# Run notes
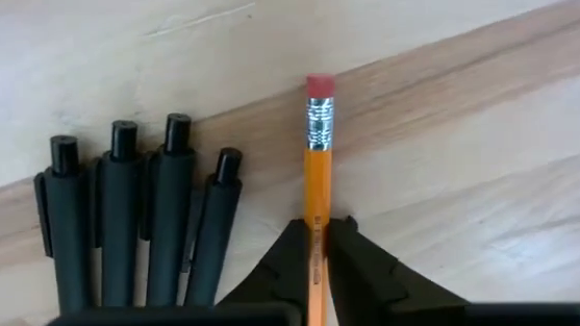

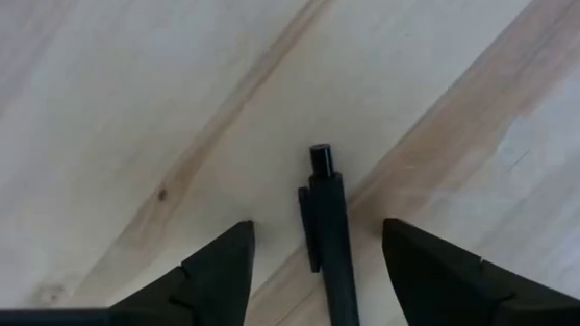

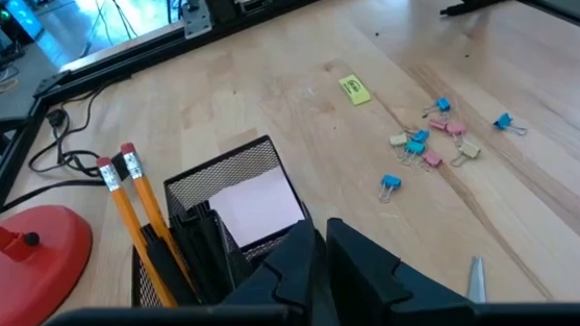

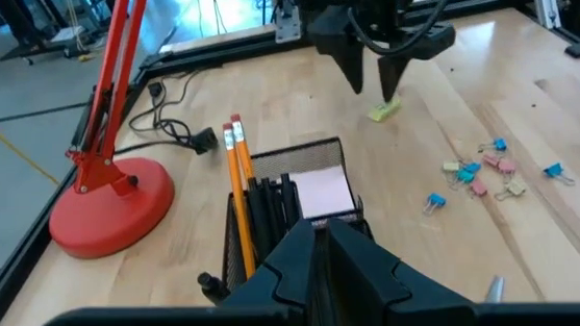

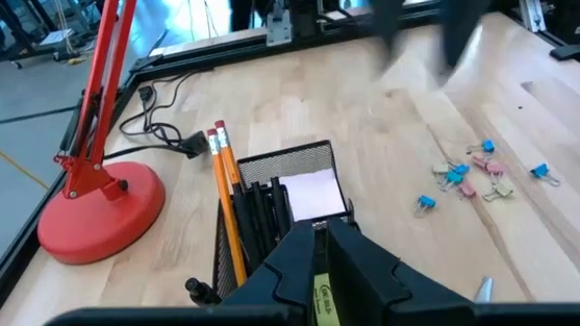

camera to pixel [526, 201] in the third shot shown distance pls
25.8 cm, roughly.
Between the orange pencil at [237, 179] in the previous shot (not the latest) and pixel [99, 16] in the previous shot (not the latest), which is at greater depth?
Farther: pixel [99, 16] in the previous shot (not the latest)
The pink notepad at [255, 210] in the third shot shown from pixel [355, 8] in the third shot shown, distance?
They're about 40.0 cm apart.
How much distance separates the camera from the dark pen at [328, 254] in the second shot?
The dark pen at [328, 254] in the second shot sits about 10.0 cm away.
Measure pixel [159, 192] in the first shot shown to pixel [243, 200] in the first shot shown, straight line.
1.9 cm or so.
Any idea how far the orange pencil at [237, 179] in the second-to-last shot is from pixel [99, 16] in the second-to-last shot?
I'd say 470.5 cm.
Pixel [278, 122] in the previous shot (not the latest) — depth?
49.6 cm, roughly.
